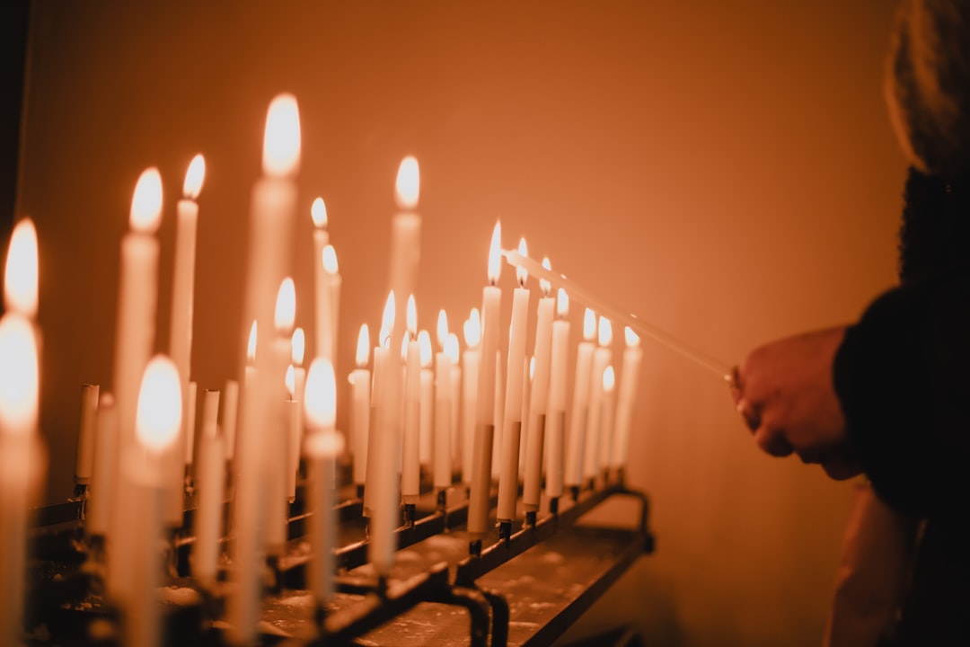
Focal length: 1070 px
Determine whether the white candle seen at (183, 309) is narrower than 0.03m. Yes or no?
yes
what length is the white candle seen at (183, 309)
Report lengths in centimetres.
25.0cm
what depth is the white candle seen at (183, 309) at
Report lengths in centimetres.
75.4cm
